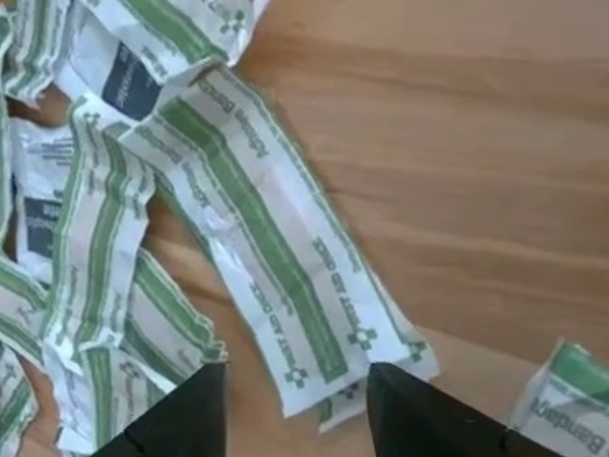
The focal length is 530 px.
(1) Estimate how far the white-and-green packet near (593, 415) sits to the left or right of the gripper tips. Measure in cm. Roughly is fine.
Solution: That's 5cm to the right.
